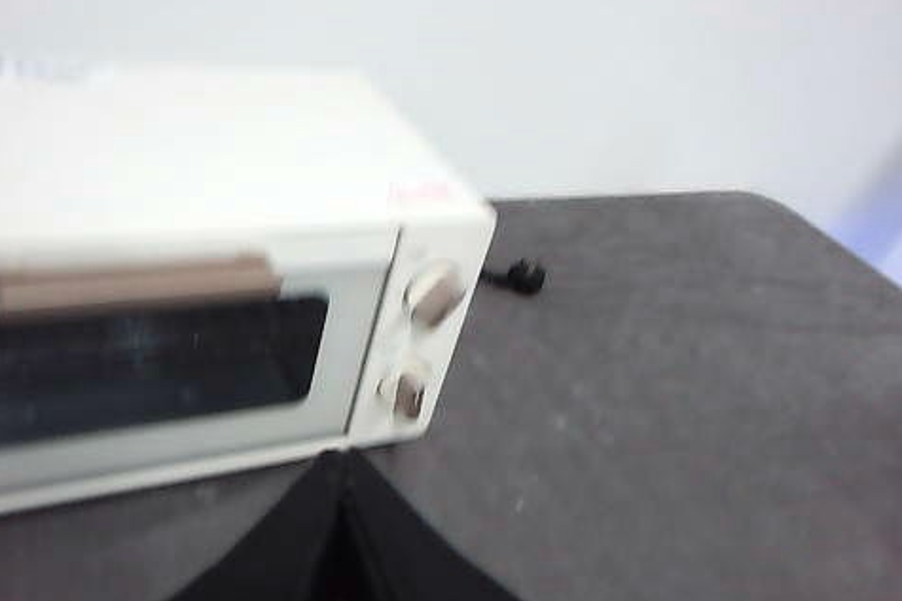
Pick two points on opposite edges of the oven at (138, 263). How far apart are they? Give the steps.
True size ≈ 27.1 cm
Edge pixels: (102, 65), (178, 481)
Size in pixels = √((178 − 102)² + (481 − 65)²) = 423 px
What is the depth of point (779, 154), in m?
1.118
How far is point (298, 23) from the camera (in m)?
0.775
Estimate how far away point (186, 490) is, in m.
0.559
